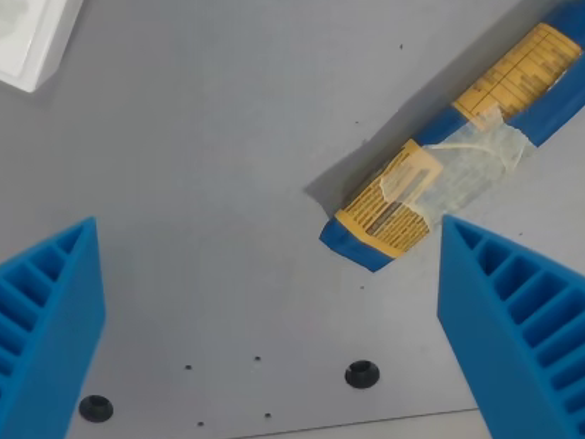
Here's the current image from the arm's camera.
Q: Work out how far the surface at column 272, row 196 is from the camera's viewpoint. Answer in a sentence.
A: Looking through the camera, the surface at column 272, row 196 is about 40.2cm away.
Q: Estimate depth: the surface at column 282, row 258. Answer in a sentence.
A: The camera depth at the surface at column 282, row 258 is 41.6cm.
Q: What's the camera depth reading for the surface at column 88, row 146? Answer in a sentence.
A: Seen from the camera, the surface at column 88, row 146 lies at a depth of 38.8cm.
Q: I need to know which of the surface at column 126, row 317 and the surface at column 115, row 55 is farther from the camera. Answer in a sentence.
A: Of the surface at column 126, row 317 and the surface at column 115, row 55, the one sitting further away is the surface at column 126, row 317.
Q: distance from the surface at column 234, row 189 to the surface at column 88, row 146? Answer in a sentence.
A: The segment joining the surface at column 234, row 189 and the surface at column 88, row 146 has a length of 6.9cm.
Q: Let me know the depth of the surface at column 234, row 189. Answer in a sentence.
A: The camera is separated from the surface at column 234, row 189 by 40.0cm.
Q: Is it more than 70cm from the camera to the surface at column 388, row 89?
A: No.
